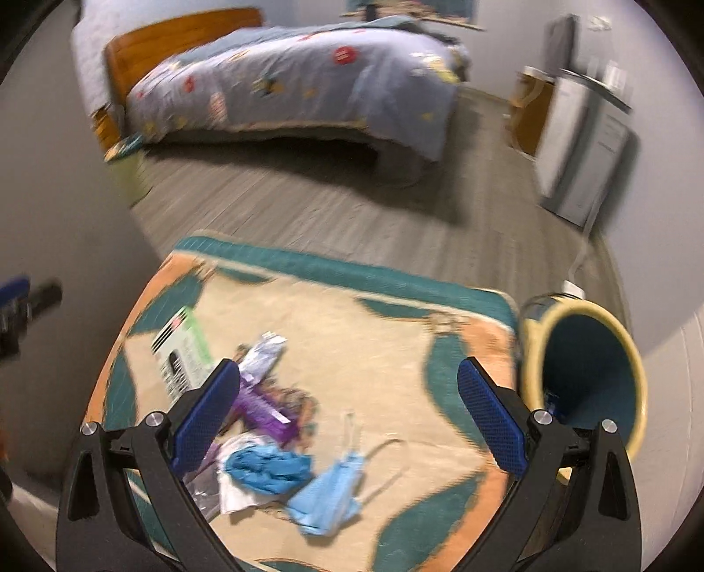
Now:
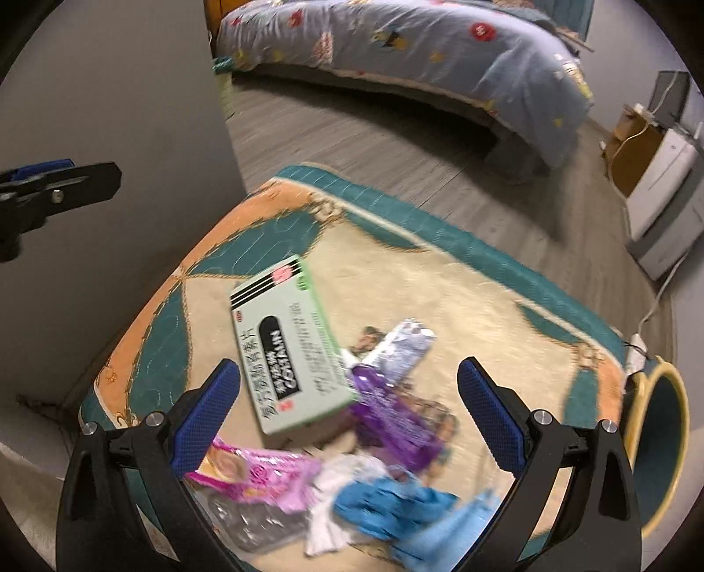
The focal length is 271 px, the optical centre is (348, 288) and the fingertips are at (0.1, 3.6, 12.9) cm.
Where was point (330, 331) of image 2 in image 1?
[205, 350]
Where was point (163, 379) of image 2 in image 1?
[122, 411]
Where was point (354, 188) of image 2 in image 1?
[224, 245]
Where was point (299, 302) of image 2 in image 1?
[186, 337]
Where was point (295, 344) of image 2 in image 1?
[187, 364]
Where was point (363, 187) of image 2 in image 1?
[230, 242]
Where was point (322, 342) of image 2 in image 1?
[200, 357]
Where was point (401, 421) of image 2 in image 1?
[269, 407]
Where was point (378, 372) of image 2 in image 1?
[247, 375]
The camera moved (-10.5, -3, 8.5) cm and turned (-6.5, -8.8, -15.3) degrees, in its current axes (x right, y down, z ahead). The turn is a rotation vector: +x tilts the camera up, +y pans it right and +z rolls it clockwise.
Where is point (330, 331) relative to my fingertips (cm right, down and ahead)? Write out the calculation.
Match in image 1: (205, 350)
Lens distortion: too large to triangulate
Estimated depth ≈ 18.6 cm
Right of the camera = (x − centre x) × depth / focal length = (330 − 348) × 18.6 / 271 = -1.2 cm
Down from the camera = (y − centre y) × depth / focal length = (331 − 288) × 18.6 / 271 = 3.0 cm
From the fingertips = (right, down, depth) − fingertips = (-1.2, 3.0, 18.6) − (0.1, 3.6, 12.9) = (-1.3, -0.6, 5.7) cm
Is that point where the fingertips would close? no
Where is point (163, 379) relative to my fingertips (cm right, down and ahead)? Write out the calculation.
Match in image 1: (122, 411)
Lens distortion: too large to triangulate
Estimated depth ≈ 19.1 cm
Right of the camera ≈ -16.5 cm
Down from the camera ≈ 8.1 cm
From the fingertips = (right, down, depth) − fingertips = (-16.5, 8.1, 19.1) − (0.1, 3.6, 12.9) = (-16.6, 4.5, 6.2) cm
Is that point where the fingertips would close? no
